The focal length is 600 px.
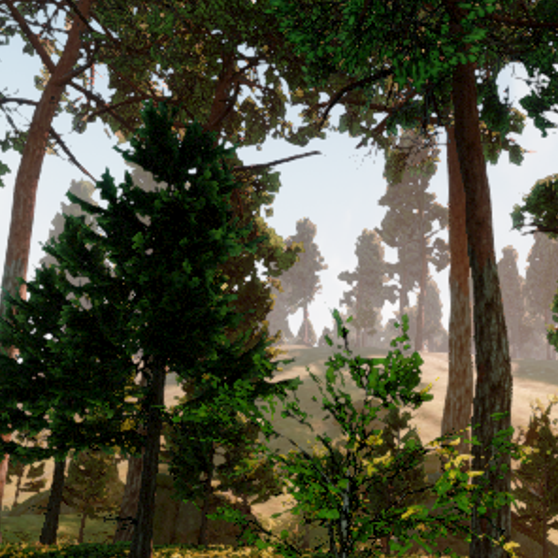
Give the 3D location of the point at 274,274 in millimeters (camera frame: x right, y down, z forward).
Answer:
(-5, 14, 38710)

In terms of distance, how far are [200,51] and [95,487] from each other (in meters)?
24.7

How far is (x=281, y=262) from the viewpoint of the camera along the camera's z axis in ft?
127

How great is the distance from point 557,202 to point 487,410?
12.4m

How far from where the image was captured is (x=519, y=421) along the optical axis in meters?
54.1

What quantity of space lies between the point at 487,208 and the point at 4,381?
1637 centimetres

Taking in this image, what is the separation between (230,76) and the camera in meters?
38.4

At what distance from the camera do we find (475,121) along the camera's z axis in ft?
53.7

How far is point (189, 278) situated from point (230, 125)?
33177 millimetres

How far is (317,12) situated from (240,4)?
6.99 meters

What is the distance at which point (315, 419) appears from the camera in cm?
5888

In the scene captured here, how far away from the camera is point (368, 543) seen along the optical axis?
33.6 metres

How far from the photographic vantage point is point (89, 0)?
43.0 meters

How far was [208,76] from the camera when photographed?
126 ft

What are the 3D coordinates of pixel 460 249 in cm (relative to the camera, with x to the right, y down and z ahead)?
(1070, -155, 3468)

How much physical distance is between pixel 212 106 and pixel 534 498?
27.4 metres

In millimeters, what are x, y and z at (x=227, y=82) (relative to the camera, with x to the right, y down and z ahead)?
(-2479, -10686, 38021)

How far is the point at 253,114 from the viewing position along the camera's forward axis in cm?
4397
